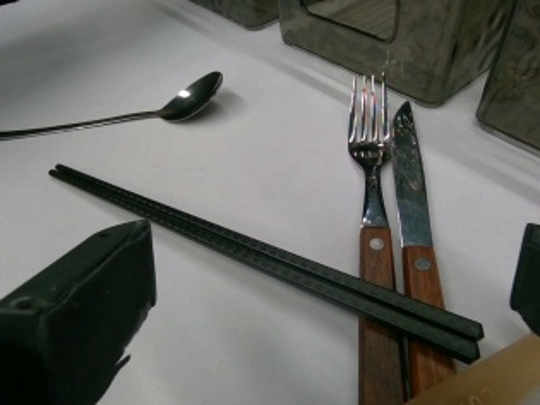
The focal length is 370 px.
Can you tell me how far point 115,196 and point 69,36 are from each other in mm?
261

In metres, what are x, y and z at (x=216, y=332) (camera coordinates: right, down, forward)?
(-0.021, 0.051, 0.149)

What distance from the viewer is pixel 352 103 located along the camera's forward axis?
22.9 centimetres

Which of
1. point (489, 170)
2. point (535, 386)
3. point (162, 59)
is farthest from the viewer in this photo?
point (162, 59)

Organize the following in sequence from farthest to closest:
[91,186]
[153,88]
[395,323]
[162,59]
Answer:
[162,59]
[153,88]
[91,186]
[395,323]

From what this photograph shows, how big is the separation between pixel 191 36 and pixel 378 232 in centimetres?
26.6

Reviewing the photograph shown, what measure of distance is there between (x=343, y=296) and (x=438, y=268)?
0.147ft

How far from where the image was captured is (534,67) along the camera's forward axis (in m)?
0.162

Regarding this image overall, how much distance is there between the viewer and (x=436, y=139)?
201mm

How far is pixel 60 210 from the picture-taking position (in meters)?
0.211

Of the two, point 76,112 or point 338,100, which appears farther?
point 76,112

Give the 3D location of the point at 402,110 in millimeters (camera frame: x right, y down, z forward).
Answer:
(78, -54, 214)

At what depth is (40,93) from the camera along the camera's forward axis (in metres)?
0.306

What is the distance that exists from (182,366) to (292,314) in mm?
46

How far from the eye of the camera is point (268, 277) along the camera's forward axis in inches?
6.35

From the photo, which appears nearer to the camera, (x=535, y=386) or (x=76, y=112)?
(x=535, y=386)

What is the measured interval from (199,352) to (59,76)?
282 millimetres

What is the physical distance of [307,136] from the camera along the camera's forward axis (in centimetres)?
21.9

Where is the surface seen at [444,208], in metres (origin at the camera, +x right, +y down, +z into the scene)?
(0.082, 0.003, 0.170)

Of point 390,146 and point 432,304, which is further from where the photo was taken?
point 390,146

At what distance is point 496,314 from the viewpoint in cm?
13.4

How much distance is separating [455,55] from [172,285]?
0.188 metres

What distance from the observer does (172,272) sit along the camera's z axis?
172 mm
